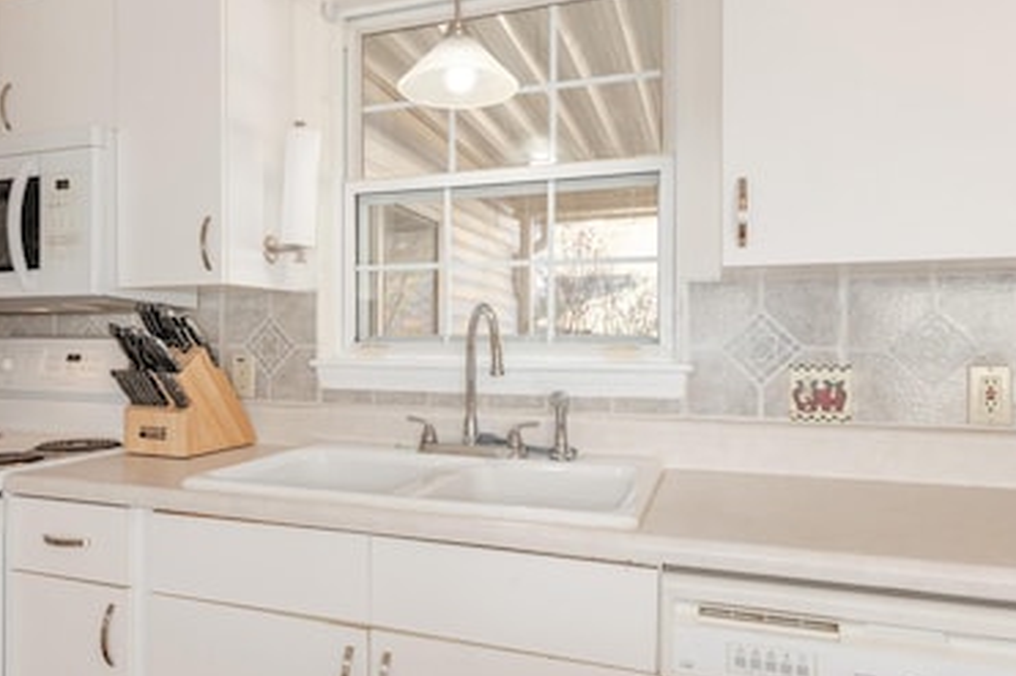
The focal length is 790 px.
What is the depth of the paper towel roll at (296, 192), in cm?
206.8
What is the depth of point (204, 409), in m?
2.00
